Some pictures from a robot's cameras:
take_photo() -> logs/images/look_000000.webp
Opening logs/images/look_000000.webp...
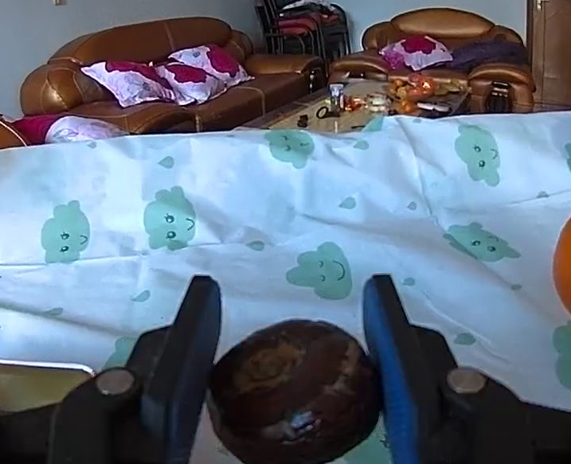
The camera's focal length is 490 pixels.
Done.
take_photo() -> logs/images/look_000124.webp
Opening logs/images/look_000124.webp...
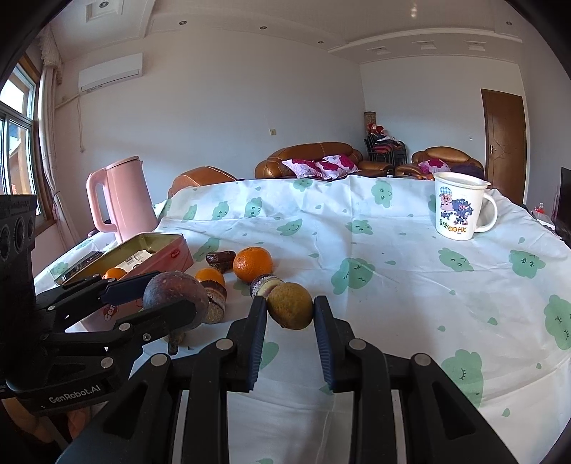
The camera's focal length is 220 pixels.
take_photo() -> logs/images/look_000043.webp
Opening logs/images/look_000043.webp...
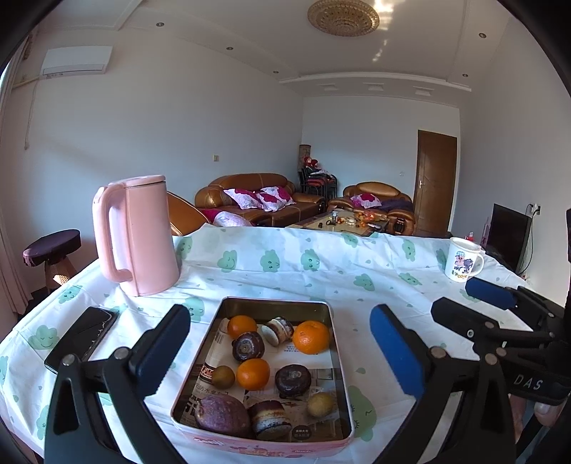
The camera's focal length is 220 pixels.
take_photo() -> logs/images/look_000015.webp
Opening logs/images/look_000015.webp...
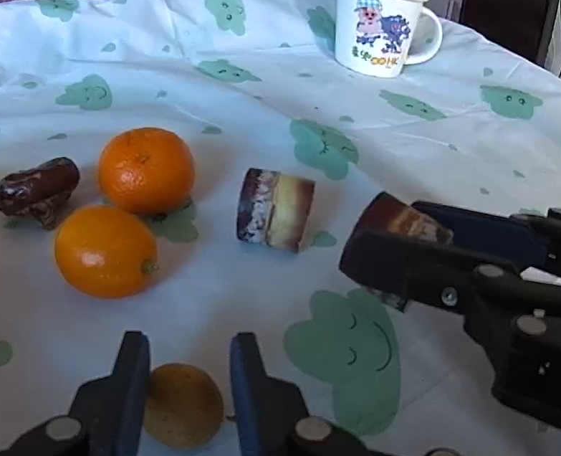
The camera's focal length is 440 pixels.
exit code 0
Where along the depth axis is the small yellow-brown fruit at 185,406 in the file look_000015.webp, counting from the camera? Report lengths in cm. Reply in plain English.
Its depth is about 11.2 cm.

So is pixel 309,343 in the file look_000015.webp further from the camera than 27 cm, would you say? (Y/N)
N

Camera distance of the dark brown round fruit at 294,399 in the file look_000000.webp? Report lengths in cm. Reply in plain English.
Approximately 9.5 cm.

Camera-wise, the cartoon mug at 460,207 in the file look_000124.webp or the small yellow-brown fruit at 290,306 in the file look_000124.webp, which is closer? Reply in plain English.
It's the small yellow-brown fruit.

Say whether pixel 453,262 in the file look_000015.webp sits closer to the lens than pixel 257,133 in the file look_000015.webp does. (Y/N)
Y

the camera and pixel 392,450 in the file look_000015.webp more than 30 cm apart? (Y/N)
N

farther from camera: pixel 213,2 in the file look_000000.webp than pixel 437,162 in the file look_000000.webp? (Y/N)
Y

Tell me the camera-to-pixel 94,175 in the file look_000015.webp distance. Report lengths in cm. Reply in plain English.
Maybe 22.2 cm.

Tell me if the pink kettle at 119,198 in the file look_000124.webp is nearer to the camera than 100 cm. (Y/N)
Y

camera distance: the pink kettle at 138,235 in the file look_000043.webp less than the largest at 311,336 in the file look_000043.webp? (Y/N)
N

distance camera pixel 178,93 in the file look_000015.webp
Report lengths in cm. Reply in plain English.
Around 31.2 cm.

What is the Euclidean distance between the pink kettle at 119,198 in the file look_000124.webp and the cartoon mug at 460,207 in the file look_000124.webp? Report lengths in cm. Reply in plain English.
That's roughly 71.8 cm.

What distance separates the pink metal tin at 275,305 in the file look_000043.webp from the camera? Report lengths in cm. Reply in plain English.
I'd say 29.7 cm.

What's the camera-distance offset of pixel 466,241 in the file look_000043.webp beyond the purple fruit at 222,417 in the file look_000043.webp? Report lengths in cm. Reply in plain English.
The gap is 31.0 cm.

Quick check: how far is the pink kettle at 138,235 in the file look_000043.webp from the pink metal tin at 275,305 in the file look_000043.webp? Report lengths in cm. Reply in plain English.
About 26.3 cm, straight-line.

